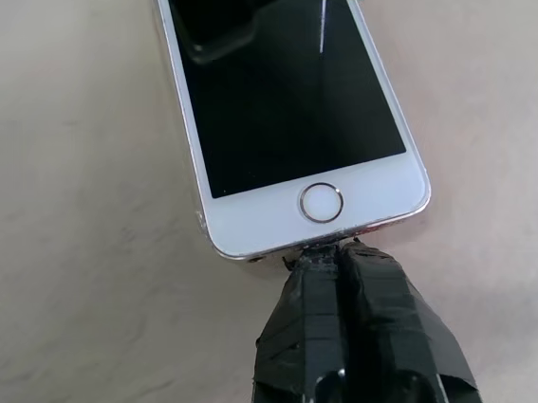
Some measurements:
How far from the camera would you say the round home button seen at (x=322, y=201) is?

roughly 9.5 centimeters

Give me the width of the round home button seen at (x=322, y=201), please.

roughly 1.1 centimeters

